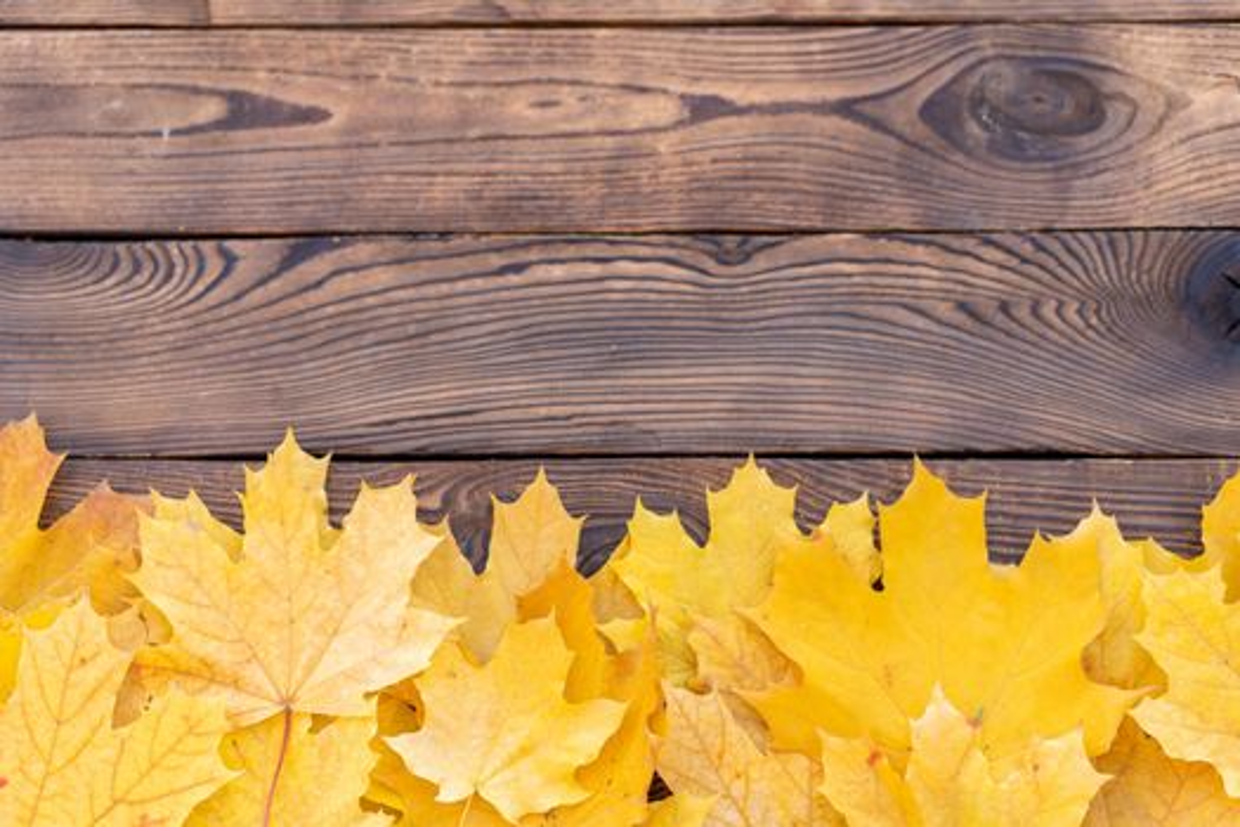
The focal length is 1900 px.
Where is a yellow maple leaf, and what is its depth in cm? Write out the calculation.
Position in the image: (936, 634)
Edges: (752, 615), (1092, 639)
Size in the image = √((1092 − 752)² + (639 − 615)²) = 341 px
True size ≈ 15.0 cm
Depth = focal length × true size ÷ size in the image = 1900 × 15.0 ÷ 341 = 83.6 cm
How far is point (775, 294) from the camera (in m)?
0.943
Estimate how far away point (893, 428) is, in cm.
93.5
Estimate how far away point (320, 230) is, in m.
0.951
